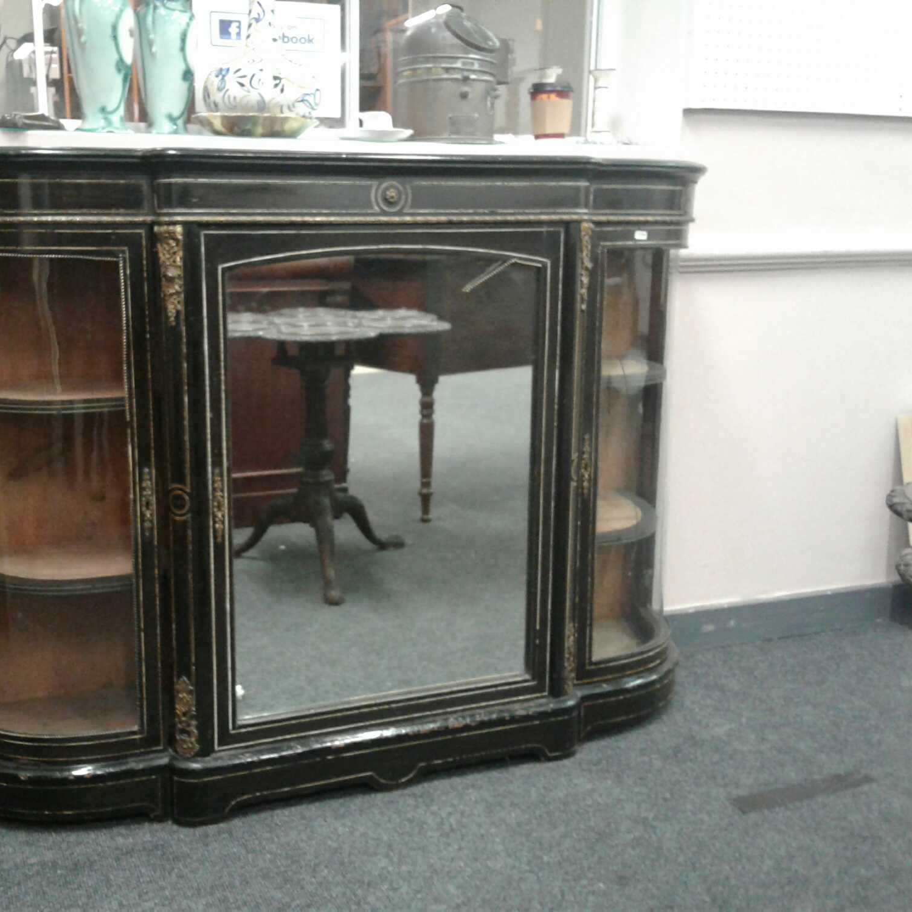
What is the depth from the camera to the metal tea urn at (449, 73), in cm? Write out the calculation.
Edge pixels: (449, 4), (449, 140)
Real size across the line of sight ≈ 25.2 cm
Apparent size = 140 - 4 = 136 px
Focal length ≈ 1080 px
Depth = focal length × real size / apparent size = 1080 × 25.2 / 136 = 200.1 cm
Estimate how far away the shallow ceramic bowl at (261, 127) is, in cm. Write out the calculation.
Edge pixels: (192, 121), (314, 124)
Real size across the line of sight ≈ 20.0 cm
Apparent size = √((314 - 192)² + (124 - 121)²) = 122 px
Depth = focal length × real size / apparent size = 1080 × 20.0 / 122 = 177.0 cm
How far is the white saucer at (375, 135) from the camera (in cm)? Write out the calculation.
Edge pixels: (337, 134), (412, 134)
Real size across the line of sight ≈ 13.4 cm
Apparent size = 412 - 337 = 75 px
Depth = focal length × real size / apparent size = 1080 × 13.4 / 75 = 193.0 cm
